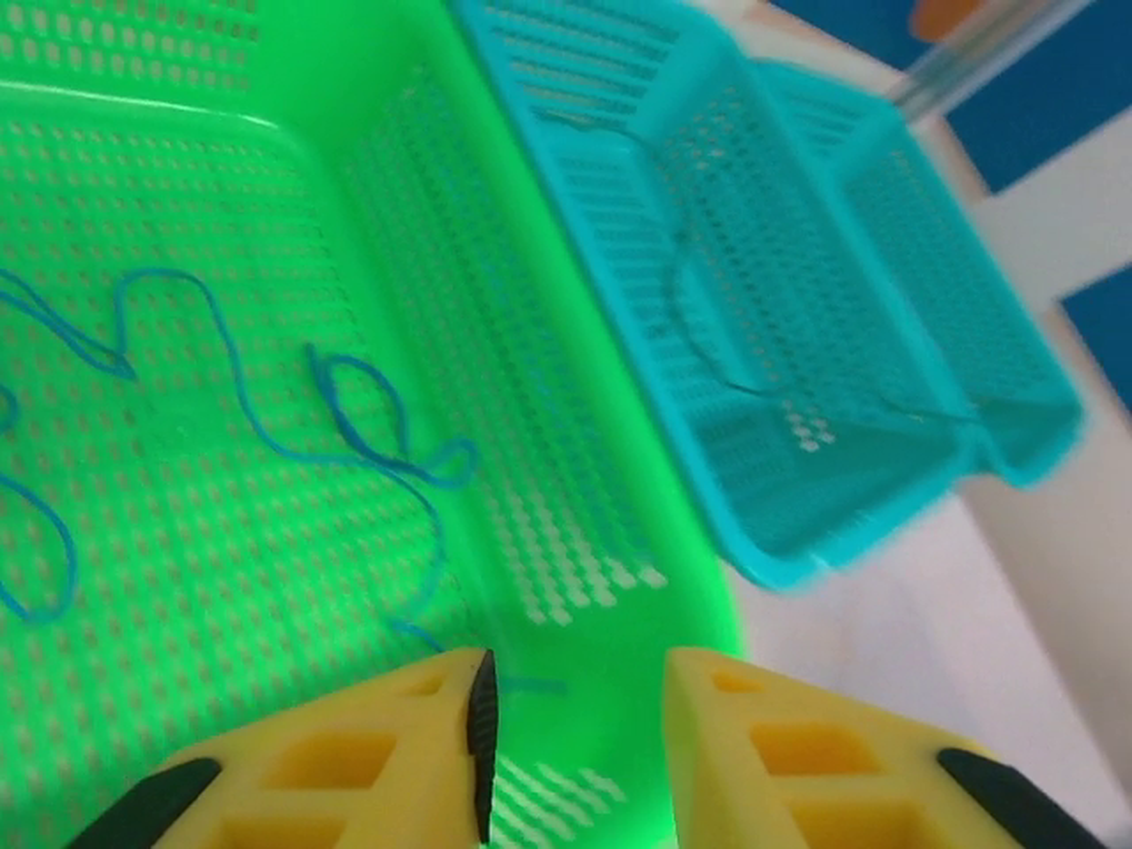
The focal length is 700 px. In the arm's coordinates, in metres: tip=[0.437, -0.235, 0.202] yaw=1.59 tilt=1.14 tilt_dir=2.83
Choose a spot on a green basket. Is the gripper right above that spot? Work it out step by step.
Green basket: pixel (315, 158)
Where the gripper would land: (248, 796)
Offset right in the image ≈ -0.038 m (measured parallel to the ground, though from here the point appears right of the landing spot)
Offset up in the image ≈ 0.269 m
Image right, in the arm's axes = (cos(yaw), sin(yaw)) = (cos(1.59), sin(1.59)) = (-0.019, 1.000)
Image up, in the arm's axes = (-sin(yaw), cos(yaw)) = (-1.000, -0.019)
Move = offset right × image right + offset up × image up = -0.038 × (-0.019, 1.000) + 0.269 × (-1.000, -0.019) = (-0.268, -0.043) m
New position = tip + move = (0.437, -0.235) + (-0.268, -0.043) = (0.169, -0.278) m
Distance to move = √((-0.268)² + (-0.043)²) = 0.271 m
Lined up (within 0.02 m)? 0.271 ≥ 0.02, so no
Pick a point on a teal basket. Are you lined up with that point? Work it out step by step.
Teal basket: pixel (839, 358)
Where the gripper would land: (248, 796)
Offset right in the image ≈ 0.292 m
Offset up in the image ≈ 0.261 m
Image right, in the arm's axes = (cos(yaw), sin(yaw)) = (cos(1.59), sin(1.59)) = (-0.019, 1.000)
Image up, in the arm's axes = (-sin(yaw), cos(yaw)) = (-1.000, -0.019)
Move = offset right × image right + offset up × image up = 0.292 × (-0.019, 1.000) + 0.261 × (-1.000, -0.019) = (-0.267, 0.287) m
New position = tip + move = (0.437, -0.235) + (-0.267, 0.287) = (0.170, 0.052) m
Distance to move = √((-0.267)² + 0.287²) = 0.392 m
Lined up (within 0.02 m)? 0.392 ≥ 0.02, so no
